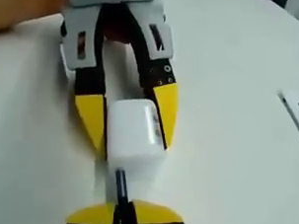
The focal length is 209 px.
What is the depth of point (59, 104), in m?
0.19
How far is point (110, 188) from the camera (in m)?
0.14
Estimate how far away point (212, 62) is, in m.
0.26
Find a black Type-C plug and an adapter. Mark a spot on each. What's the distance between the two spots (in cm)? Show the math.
Black Type-C plug: pixel (120, 182), depth ≈ 13.0 cm
Adapter: pixel (133, 133), depth ≈ 13.6 cm
Offset in the image plane ≈ 3.3 cm
Depth offset = 13.6 - 13.0 = 0.6 cm
Distance = sqrt(offset in the image plane^2 + depth offset^2) = sqrt(3.3^2 + 0.6^2) = 3.4 cm
